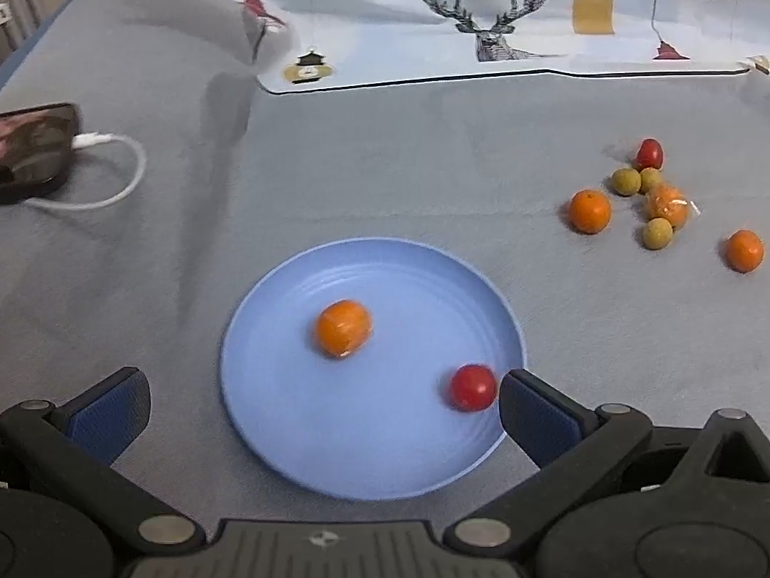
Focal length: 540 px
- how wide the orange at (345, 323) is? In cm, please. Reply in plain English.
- The orange at (345, 323) has a width of 3.9 cm.
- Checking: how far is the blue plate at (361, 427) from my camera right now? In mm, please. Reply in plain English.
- The blue plate at (361, 427) appears at a camera distance of 327 mm.
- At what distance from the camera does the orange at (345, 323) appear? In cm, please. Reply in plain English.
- Looking through the camera, the orange at (345, 323) is about 34.9 cm away.
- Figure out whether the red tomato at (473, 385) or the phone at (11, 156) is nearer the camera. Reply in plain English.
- Of the phone at (11, 156) and the red tomato at (473, 385), the camera is closer to the phone.
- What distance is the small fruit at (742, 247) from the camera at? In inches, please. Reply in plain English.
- The distance between the lens and the small fruit at (742, 247) is 14.7 in.
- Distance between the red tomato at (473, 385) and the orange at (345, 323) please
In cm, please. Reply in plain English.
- The estimated distance from the orange at (345, 323) to the red tomato at (473, 385) is 9.3 cm.
